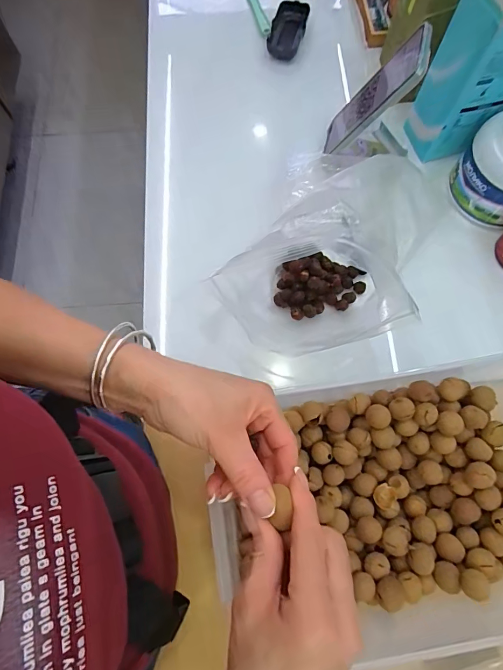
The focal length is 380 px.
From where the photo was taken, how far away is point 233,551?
28.1 cm

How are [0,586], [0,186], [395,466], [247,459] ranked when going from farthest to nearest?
1. [0,186]
2. [395,466]
3. [247,459]
4. [0,586]

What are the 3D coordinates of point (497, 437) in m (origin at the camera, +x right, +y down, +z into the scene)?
(0.244, 0.102, 0.376)

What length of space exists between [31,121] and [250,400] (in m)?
1.814

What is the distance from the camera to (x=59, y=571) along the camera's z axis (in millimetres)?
170

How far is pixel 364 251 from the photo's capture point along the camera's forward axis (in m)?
0.483

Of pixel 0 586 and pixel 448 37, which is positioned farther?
pixel 448 37

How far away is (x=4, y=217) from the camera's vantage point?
5.061 ft

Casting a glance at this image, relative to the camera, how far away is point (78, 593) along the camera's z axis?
175mm

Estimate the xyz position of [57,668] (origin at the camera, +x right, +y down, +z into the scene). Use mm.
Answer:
(-79, 136, 156)

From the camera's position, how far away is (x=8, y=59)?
127.7cm

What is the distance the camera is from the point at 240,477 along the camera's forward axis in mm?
229

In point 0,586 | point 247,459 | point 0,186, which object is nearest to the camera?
point 0,586

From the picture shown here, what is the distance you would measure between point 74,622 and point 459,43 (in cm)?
61.5

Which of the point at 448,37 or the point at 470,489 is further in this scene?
the point at 448,37

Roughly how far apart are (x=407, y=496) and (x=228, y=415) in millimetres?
267

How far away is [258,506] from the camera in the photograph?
0.228m

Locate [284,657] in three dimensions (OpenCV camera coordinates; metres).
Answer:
(0.016, 0.156, 0.185)

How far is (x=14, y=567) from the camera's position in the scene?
0.505 ft

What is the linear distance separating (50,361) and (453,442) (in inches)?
14.78

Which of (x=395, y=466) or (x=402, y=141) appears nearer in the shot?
(x=395, y=466)

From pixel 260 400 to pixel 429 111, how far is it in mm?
469

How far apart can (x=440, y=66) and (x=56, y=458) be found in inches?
22.75
